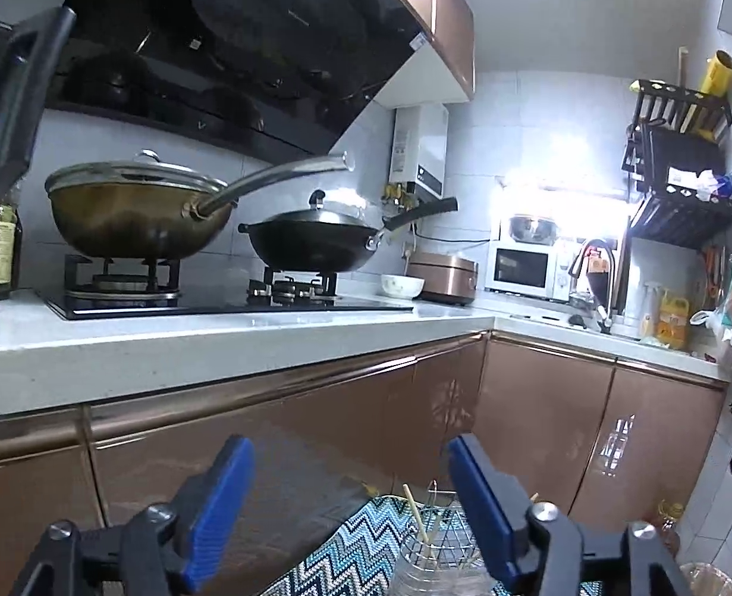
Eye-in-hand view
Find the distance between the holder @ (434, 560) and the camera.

327 millimetres.

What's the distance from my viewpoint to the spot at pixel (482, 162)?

1767 millimetres from the camera.

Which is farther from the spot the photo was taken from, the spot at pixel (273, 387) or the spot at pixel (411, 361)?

The more distant is the spot at pixel (411, 361).

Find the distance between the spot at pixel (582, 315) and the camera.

The depth is 1448 millimetres.

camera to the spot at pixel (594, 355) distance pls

Maybe 991 millimetres.

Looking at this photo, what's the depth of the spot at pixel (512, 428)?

Roughly 1126 millimetres.

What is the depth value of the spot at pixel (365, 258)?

About 840 millimetres from the camera.

